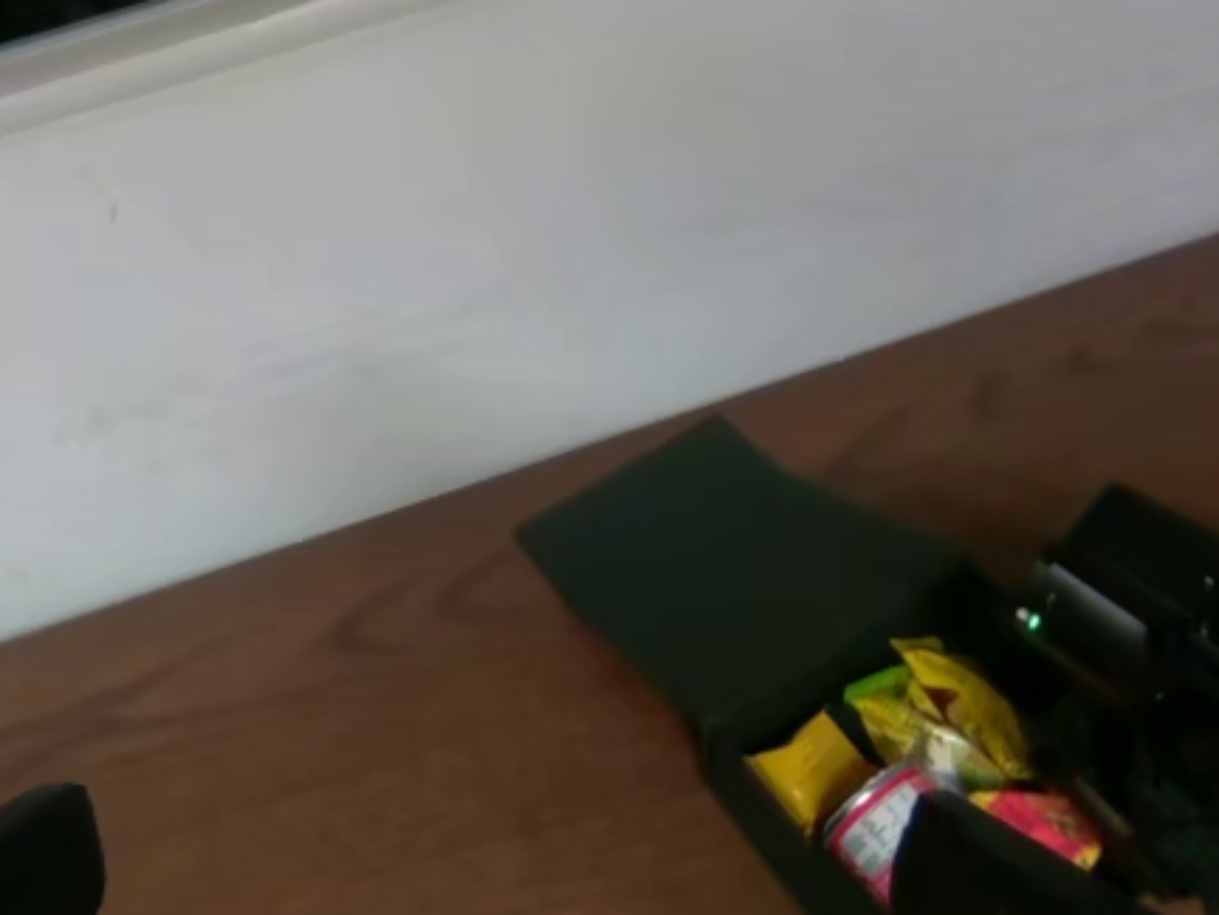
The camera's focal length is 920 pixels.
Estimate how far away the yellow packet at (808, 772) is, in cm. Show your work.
Actual size ≈ 5.6 cm
Edges: (778, 797), (848, 740)
Size in the image = √((848 − 778)² + (797 − 740)²) = 90 px
Distance from the camera = focal length × actual size / size in the image = 920 × 5.6 / 90 = 57.2 cm
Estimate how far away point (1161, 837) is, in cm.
38.1
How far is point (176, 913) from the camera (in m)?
0.58
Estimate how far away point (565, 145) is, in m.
0.61
